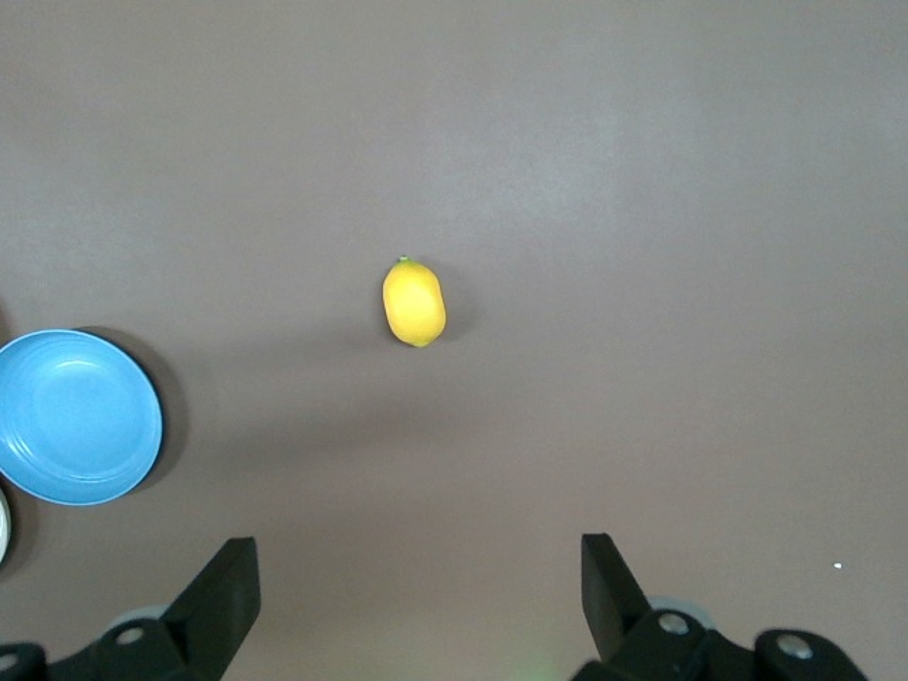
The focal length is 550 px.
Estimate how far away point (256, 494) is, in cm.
63.0
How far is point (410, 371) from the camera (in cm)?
60.7
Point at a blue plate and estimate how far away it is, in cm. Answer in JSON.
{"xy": [80, 407], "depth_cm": 60.0}
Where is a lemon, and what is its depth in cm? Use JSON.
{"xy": [412, 291], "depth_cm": 53.9}
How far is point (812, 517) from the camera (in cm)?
63.9
